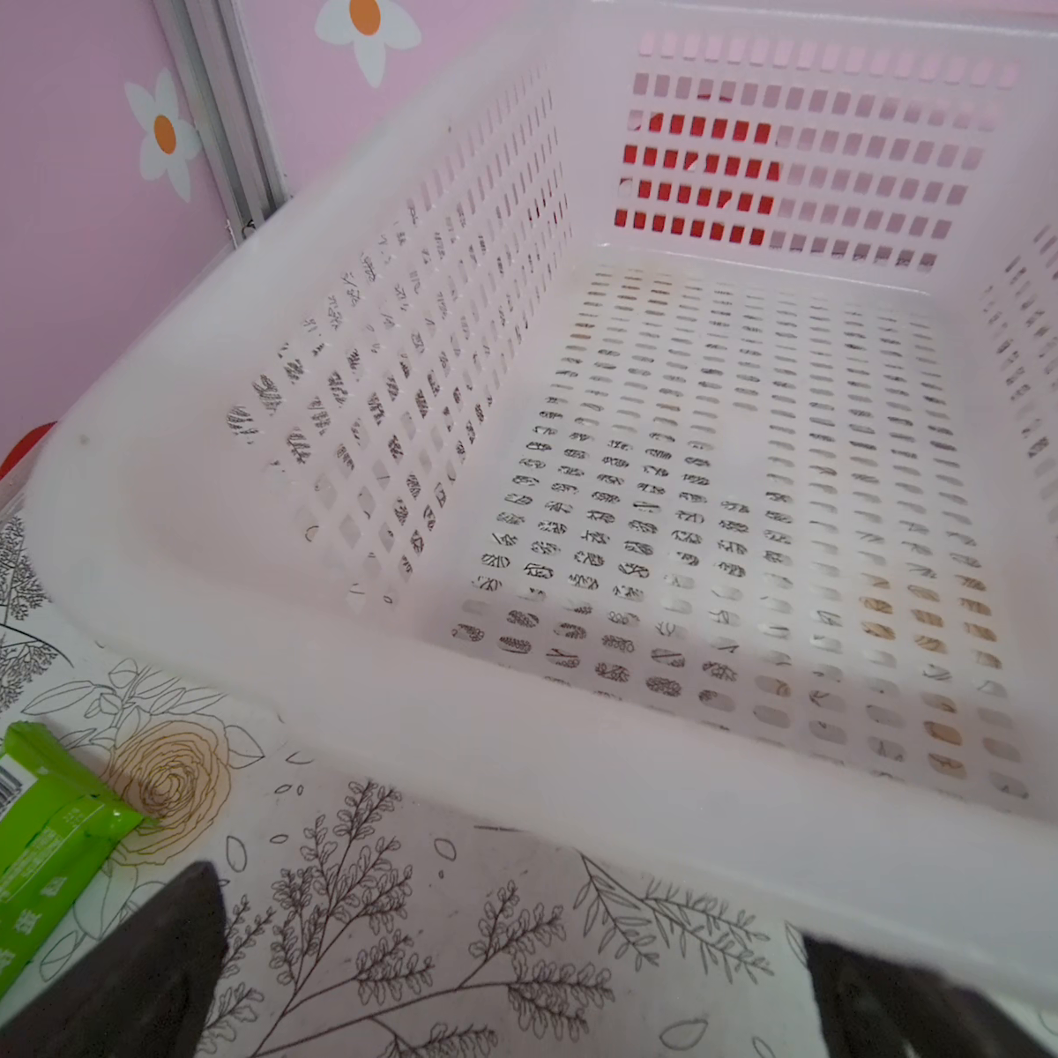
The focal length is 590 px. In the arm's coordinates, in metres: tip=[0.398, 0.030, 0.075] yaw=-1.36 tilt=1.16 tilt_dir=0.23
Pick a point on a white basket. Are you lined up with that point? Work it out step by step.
White basket: pixel (610, 761)
Where the gripper would land if it went straight down: (519, 964)
Offset right in the picture ≈ 0.012 m
Offset up in the picture ≈ 0.005 m
Picture right, in the arm's axes = (cos(yaw), sin(yaw)) = (cos(-1.36), sin(-1.36)) = (0.209, -0.978)
Picture up, in the arm's axes = (-sin(yaw), cos(yaw)) = (0.978, 0.209)
Move = offset right × picture right + offset up × picture up = 0.012 × (0.209, -0.978) + 0.005 × (0.978, 0.209) = (0.007, -0.011) m
Goal = tip + move = (0.398, 0.030) + (0.007, -0.011) = (0.405, 0.019) m
Length of the move = √(0.007² + (-0.011)²) = 0.013 m
Lined up (within 0.02 m)? 0.013 < 0.02, so yes
